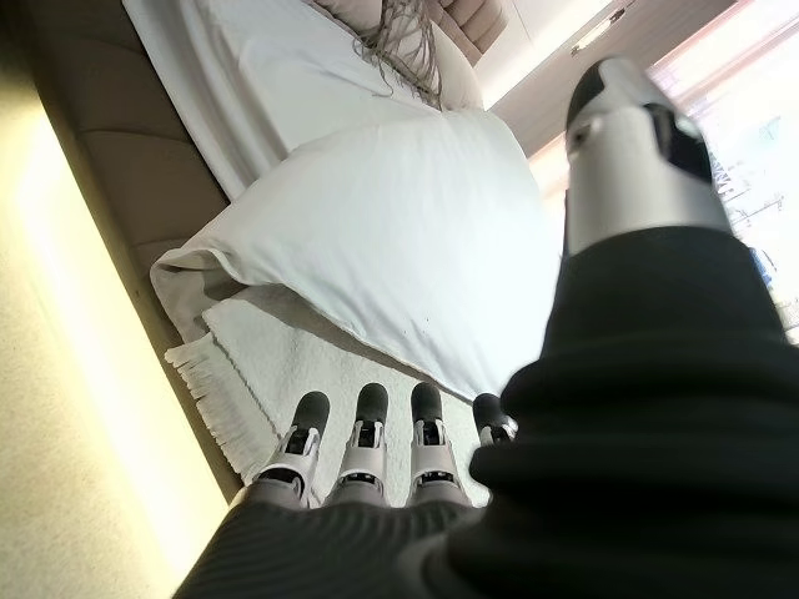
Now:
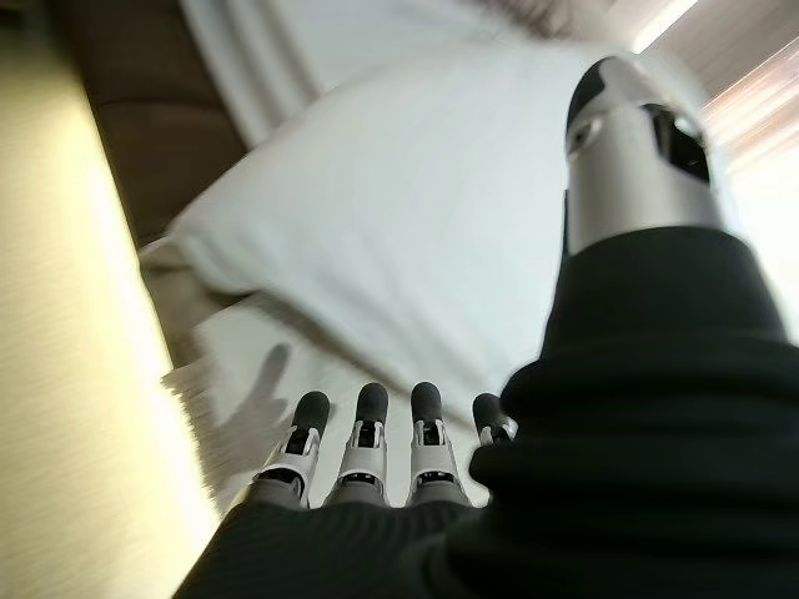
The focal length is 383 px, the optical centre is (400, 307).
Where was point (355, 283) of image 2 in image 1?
[338, 280]
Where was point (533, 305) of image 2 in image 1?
[441, 295]
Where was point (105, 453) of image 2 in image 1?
[82, 432]
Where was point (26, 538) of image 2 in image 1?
[20, 507]
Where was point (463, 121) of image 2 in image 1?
[392, 176]
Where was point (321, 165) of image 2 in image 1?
[307, 201]
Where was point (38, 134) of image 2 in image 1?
out of view
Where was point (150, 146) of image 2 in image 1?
[132, 166]
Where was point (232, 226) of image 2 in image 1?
[250, 240]
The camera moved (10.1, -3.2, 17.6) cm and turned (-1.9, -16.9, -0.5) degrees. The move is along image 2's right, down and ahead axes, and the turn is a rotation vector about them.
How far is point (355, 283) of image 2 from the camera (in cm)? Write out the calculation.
In image 1: (338, 280)
Lens distortion: small
Without the rotation = (338, 280) rotated by (1.9, 16.9, 0.5) degrees = (452, 267)
Parallax in x = 452 − 355 = 97 px
Pixels from centre = 452 − 400 = 52 px
Depth = (focal length × move right − pixels from centre × move ahead) / parallax = (383 × 10.1 − 52 × 17.6) / 97 = (3868.3 − 915.2) / 97 = 2953.1 / 97 = 30.4 cm
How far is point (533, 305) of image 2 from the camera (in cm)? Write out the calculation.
In image 1: (441, 295)
Lens distortion: small
Without the rotation = (441, 295) rotated by (1.9, 16.9, 0.5) degrees = (563, 282)
Parallax in x = 563 − 533 = 30 px
Pixels from centre = 563 − 400 = 163 px
Depth = (focal length × move right − pixels from centre × move ahead) / parallax = (383 × 10.1 − 163 × 17.6) / 30 = (3868.3 − 2868.8) / 30 = 999.5 / 30 = 33.3 cm
